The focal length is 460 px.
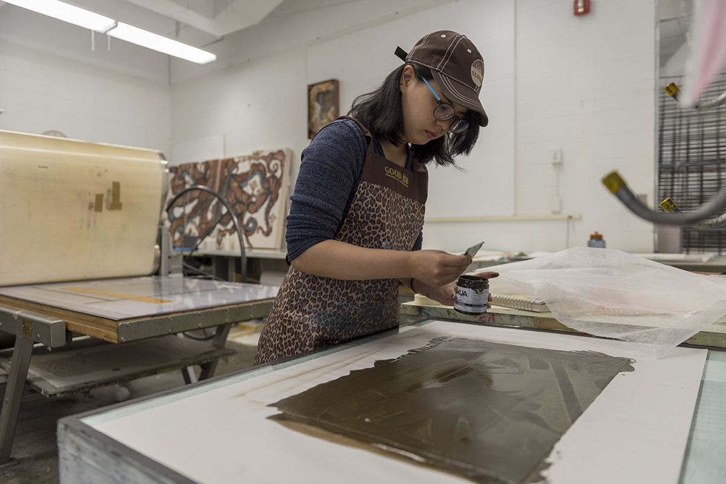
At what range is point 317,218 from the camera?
101 centimetres

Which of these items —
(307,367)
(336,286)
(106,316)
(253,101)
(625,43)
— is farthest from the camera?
(253,101)

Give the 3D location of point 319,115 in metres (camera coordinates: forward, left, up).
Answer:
(4.91, 0.46, 1.34)

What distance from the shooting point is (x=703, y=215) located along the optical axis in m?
0.38

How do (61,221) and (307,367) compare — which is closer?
(307,367)

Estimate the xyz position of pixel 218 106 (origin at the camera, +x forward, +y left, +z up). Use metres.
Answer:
(6.10, 1.90, 1.78)

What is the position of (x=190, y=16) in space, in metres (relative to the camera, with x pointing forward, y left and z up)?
(4.58, 1.71, 2.22)

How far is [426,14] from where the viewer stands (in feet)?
13.3

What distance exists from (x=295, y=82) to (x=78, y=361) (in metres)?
3.97

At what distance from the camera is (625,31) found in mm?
3145

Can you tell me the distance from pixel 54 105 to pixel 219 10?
2554 millimetres

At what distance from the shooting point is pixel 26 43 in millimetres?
5449

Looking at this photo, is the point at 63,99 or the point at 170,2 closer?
the point at 170,2

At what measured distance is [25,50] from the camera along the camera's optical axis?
5.44m

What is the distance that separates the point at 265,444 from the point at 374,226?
2.14 ft

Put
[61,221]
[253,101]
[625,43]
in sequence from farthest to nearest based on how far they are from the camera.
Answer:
[253,101], [625,43], [61,221]

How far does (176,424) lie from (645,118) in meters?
3.45

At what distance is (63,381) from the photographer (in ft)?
5.84

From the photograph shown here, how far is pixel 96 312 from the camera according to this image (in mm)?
1600

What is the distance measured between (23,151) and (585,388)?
8.59ft

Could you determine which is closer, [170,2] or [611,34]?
[611,34]

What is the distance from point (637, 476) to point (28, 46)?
276 inches

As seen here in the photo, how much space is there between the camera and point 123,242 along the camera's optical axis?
8.64ft
